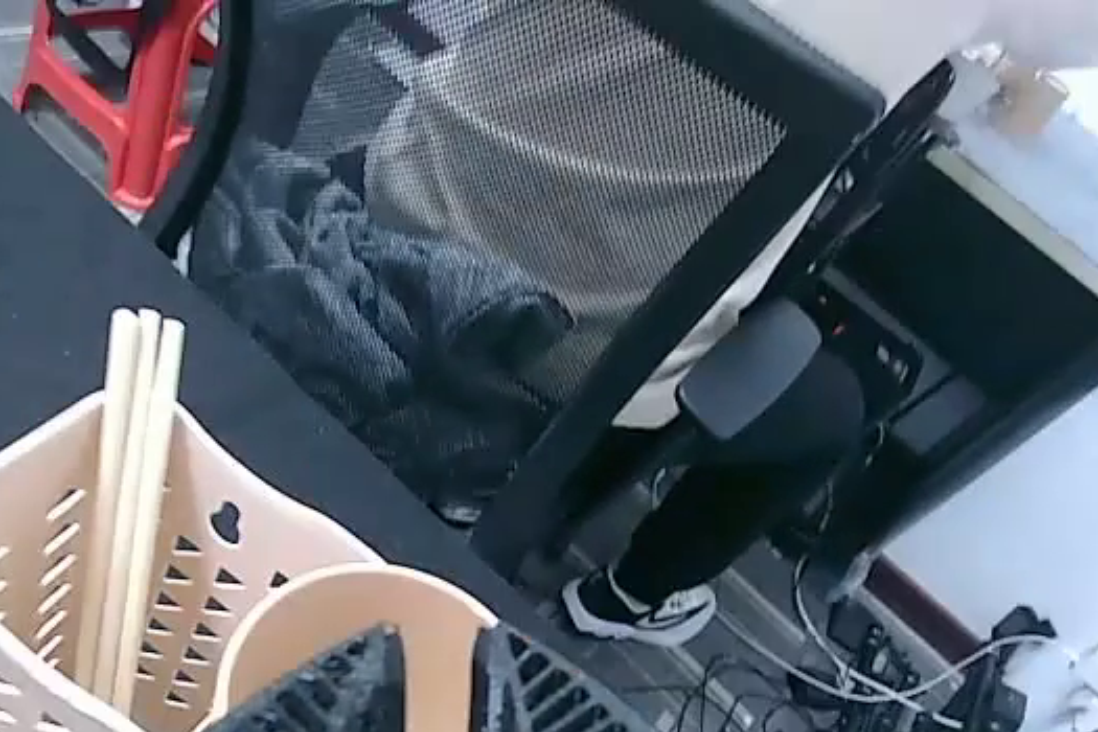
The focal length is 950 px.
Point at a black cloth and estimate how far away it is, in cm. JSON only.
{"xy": [404, 333], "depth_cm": 71.2}
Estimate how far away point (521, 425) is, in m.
0.725
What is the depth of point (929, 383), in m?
1.254
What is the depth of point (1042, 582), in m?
1.279
